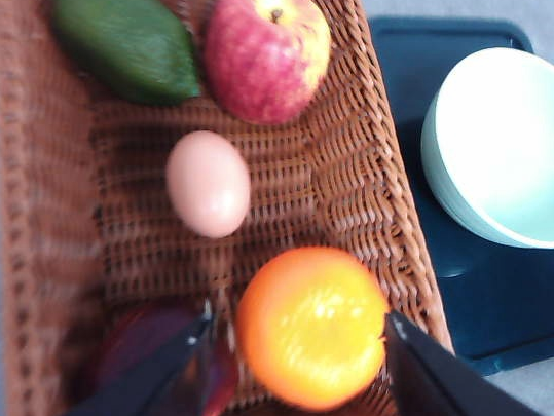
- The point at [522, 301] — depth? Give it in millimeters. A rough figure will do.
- Maybe 326 millimeters.
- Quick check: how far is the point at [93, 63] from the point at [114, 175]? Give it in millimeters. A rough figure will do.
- About 60 millimeters.
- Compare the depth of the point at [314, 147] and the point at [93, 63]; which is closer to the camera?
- The point at [93, 63] is nearer the lens.
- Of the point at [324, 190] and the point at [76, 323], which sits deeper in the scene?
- It would be the point at [324, 190].
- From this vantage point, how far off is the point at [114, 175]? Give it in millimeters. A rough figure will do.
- The camera is 272 millimeters from the point at [114, 175].
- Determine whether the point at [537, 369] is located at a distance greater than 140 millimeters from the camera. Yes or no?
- yes
